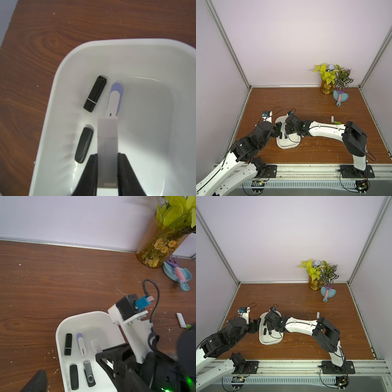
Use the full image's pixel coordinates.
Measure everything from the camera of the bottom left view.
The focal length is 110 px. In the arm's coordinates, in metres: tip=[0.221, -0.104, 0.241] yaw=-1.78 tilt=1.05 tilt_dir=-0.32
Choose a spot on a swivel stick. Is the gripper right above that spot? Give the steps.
Swivel stick: pixel (89, 374)
Where the gripper would land: (68, 379)
Gap right in the picture ≈ 0.051 m
Gap up in the picture ≈ 0.011 m
Picture right, in the arm's axes = (cos(yaw), sin(yaw)) = (cos(-1.78), sin(-1.78)) = (-0.208, -0.978)
Picture up, in the arm's axes = (-sin(yaw), cos(yaw)) = (0.978, -0.208)
Move = gap right * picture right + gap up * picture up = 0.051 * (-0.208, -0.978) + 0.011 * (0.978, -0.208) = (0.000, -0.052) m
Target = tip + move = (0.221, -0.104) + (0.000, -0.052) = (0.221, -0.156) m
Length of the move = sqrt(0.000^2 + (-0.052)^2) = 0.052 m
Lined up (within 0.02 m)? 0.052 >= 0.02, so no
